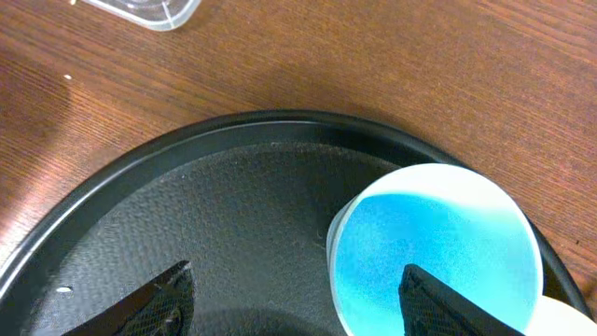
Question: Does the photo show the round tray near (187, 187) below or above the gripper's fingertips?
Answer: Above.

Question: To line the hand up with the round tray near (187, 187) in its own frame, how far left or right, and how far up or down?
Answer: 70mm to the left / 21mm down.

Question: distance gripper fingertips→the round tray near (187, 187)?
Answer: 123mm.

